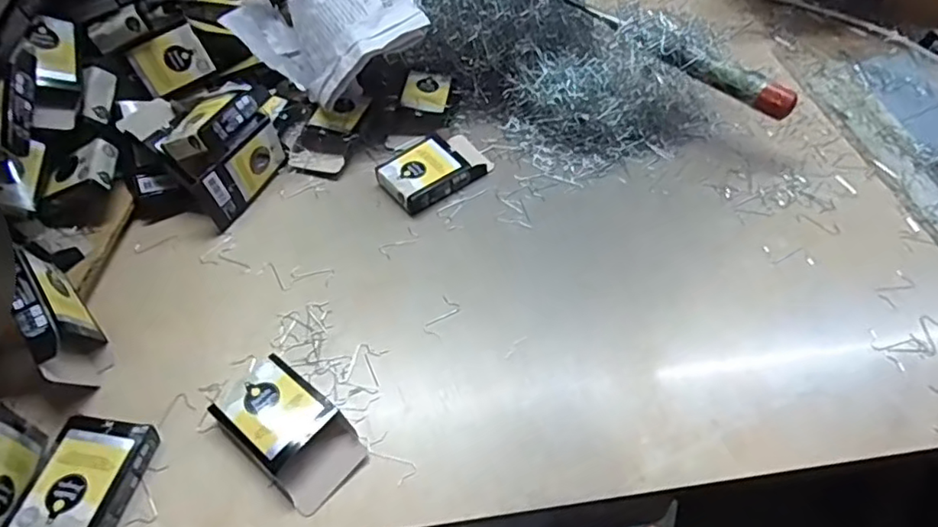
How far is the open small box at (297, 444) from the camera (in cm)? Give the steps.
Endpoints: (242, 379), (341, 484)
Real size ~ 9.7 cm
Apparent size = sqrt((341 - 242)**2 + (484 - 379)**2) = 144 px
Focal length ~ 570 px
Depth = focal length * real size / apparent size = 570 * 9.7 / 144 = 38.4 cm
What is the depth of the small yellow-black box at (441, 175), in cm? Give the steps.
Endpoints: (389, 195), (474, 146)
Real size ~ 9.2 cm
Apparent size = sqrt((474 - 389)**2 + (195 - 146)**2) = 98 px
Depth = focal length * real size / apparent size = 570 * 9.2 / 98 = 53.5 cm
